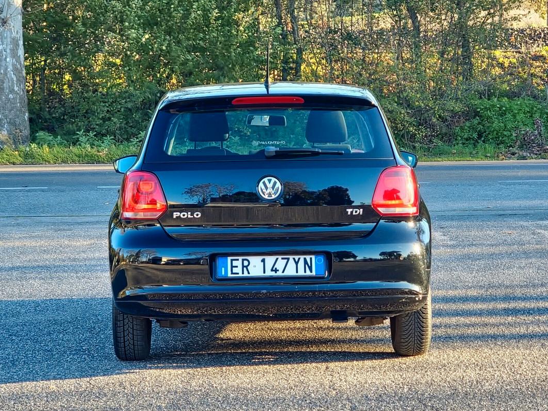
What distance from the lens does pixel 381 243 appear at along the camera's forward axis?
4.50 meters

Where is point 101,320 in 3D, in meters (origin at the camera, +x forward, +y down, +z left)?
(5.78, 0.78, 1.17)

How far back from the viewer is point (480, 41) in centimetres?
2099

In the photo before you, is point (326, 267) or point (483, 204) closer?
point (326, 267)

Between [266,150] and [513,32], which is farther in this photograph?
[513,32]

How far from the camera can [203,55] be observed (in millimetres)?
20997

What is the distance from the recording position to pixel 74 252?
27.1 ft

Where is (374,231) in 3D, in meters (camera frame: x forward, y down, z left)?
(4.51, 0.14, -0.53)

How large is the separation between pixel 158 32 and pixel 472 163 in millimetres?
8158

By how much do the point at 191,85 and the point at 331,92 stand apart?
1613 centimetres

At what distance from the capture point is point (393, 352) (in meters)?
5.02

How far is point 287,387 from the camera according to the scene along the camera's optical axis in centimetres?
440

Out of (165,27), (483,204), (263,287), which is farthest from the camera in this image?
(165,27)

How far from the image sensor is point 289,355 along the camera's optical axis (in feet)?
16.3

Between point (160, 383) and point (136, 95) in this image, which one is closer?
point (160, 383)

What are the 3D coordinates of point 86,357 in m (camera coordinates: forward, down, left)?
(4.96, 0.88, 1.09)

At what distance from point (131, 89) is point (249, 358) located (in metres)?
16.4

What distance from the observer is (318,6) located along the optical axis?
21.4 meters

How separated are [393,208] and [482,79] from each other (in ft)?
57.8

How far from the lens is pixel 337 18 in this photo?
831 inches

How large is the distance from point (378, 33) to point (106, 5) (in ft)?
21.7

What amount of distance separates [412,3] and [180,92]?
54.8ft

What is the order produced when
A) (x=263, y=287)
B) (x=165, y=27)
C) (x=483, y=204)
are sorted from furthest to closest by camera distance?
(x=165, y=27) → (x=483, y=204) → (x=263, y=287)
